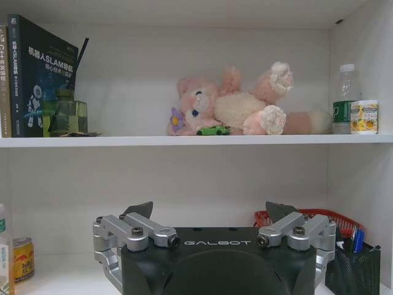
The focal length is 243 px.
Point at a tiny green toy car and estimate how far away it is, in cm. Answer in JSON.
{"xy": [215, 130], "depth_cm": 55.5}
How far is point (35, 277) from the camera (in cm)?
60.2
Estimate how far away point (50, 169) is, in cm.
70.1
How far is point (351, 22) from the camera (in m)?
0.644
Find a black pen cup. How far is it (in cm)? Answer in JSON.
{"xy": [353, 264], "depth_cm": 48.8}
